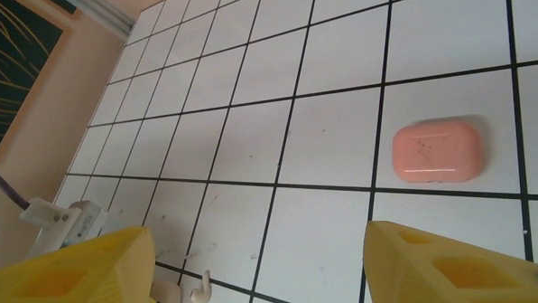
Q1. What's the approach-axis offset to the pink charging case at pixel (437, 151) from the fingertips?
A1. 14.5 cm.

Q2. The pink charging case on the left side of the tool? (yes/no)
A2. No.

